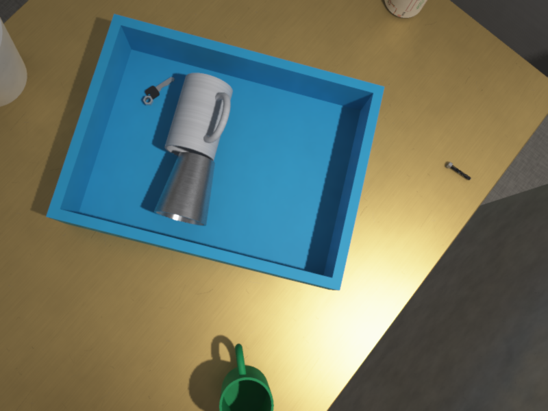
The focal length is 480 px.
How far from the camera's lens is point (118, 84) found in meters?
0.738

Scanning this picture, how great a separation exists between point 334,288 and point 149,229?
28.2cm

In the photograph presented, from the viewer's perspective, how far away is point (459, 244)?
50.13 inches

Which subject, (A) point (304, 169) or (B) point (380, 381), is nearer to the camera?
(A) point (304, 169)

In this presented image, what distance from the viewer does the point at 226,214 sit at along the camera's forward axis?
72.4cm

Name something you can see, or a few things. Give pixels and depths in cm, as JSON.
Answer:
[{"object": "cup", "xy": [188, 190], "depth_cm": 65.5}, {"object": "mug", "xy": [200, 116], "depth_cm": 67.1}, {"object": "bolt", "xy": [457, 170], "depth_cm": 76.1}]

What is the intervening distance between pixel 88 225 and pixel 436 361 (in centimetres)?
67.8

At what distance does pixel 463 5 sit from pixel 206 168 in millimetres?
707

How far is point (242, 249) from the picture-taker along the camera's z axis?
71.8 centimetres

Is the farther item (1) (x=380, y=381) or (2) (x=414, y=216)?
(1) (x=380, y=381)

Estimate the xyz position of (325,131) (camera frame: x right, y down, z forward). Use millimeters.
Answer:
(81, -117, 758)

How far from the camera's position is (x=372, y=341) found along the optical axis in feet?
2.344

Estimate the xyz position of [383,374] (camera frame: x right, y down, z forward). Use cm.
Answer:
(24.8, 38.1, 109.2)

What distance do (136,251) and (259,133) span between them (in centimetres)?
25.6

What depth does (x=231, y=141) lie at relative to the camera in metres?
0.743

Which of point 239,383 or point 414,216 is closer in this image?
point 239,383

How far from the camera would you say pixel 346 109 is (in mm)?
766

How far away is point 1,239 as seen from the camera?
69.5cm
